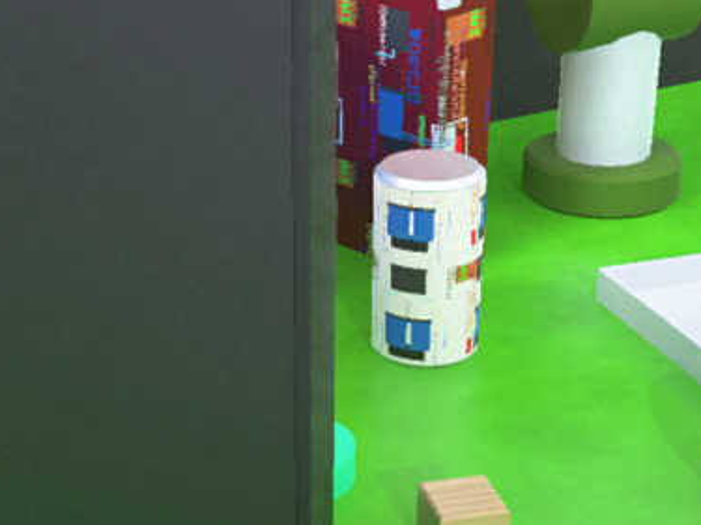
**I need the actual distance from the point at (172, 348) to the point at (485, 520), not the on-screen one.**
30.0 cm

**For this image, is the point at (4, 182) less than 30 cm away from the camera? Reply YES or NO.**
NO

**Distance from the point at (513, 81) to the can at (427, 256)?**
51.0 cm

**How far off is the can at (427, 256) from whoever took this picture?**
91.0 cm

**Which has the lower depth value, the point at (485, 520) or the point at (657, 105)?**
the point at (485, 520)

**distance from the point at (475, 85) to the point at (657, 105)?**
44.3 cm

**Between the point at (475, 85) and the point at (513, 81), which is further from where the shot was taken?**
the point at (513, 81)

